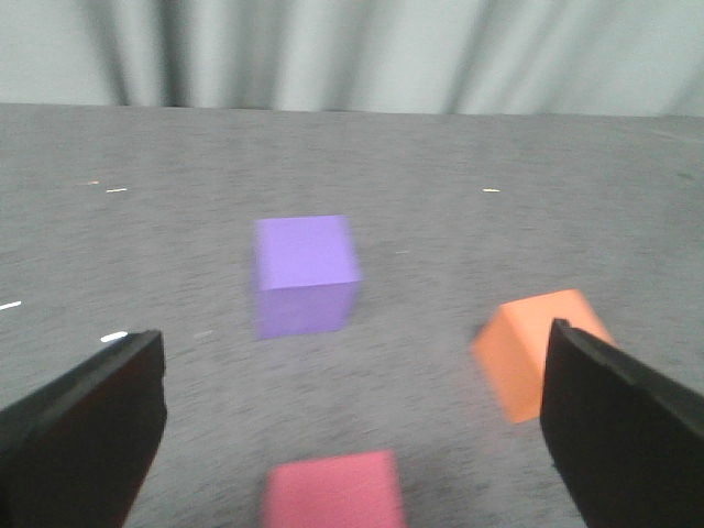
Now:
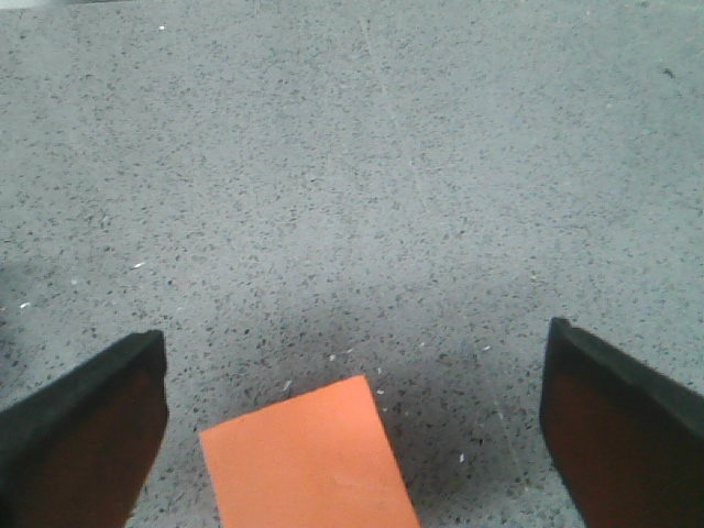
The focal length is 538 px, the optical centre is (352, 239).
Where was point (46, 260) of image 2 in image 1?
[357, 244]
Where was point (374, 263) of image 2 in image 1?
[535, 260]
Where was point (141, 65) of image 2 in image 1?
[376, 148]
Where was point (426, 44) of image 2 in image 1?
[534, 147]
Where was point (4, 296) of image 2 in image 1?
hidden
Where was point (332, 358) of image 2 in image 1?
hidden
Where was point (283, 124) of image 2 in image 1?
[464, 185]
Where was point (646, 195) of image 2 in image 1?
[681, 238]
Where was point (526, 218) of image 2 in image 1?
[615, 244]
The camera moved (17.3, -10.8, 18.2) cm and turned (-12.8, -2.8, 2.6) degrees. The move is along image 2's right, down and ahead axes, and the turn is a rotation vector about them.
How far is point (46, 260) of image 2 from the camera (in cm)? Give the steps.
Same point in image 1: (357, 244)
Lens distortion: small
Without the rotation = (357, 244) rotated by (12.8, 2.8, -2.6) degrees = (381, 121)
Shift in x = 381 - 46 = 335 px
Pixels from centre = 381 - 352 = 29 px
Depth = (focal length * move right - pixels from centre * move ahead) / shift = (538 * 17.3 - 29 * 18.2) / 335 = (9307.4 - 527.8) / 335 = 8779.6 / 335 = 26.2 cm
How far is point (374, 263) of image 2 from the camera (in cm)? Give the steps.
Same point in image 1: (535, 260)
Lens distortion: small
Without the rotation = (535, 260) rotated by (12.8, 2.8, -2.6) degrees = (567, 129)
Shift in x = 567 - 374 = 193 px
Pixels from centre = 567 - 352 = 215 px
Depth = (focal length * move right - pixels from centre * move ahead) / shift = (538 * 17.3 - 215 * 18.2) / 193 = (9307.4 - 3913) / 193 = 5394.4 / 193 = 28.0 cm
